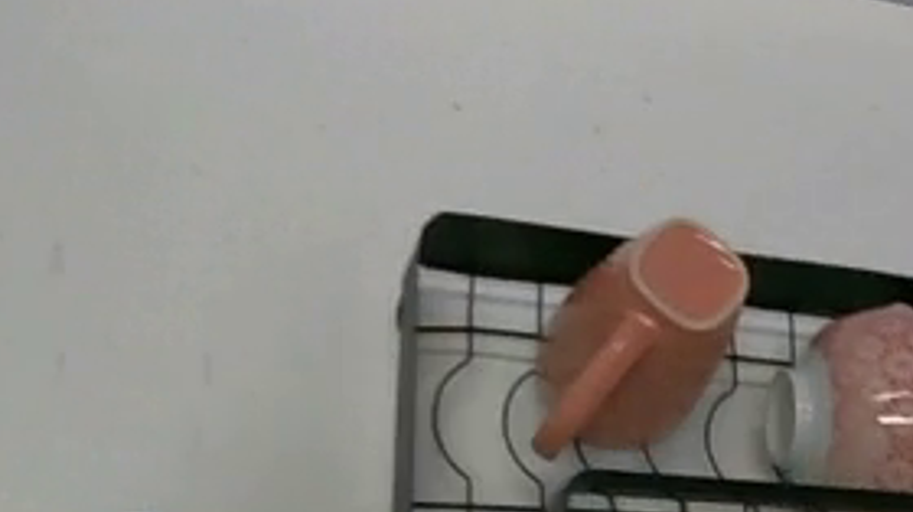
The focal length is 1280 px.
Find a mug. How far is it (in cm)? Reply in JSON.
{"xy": [640, 334], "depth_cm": 54.2}
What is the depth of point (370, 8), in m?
0.713
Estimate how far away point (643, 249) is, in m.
0.546
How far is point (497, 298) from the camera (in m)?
0.647
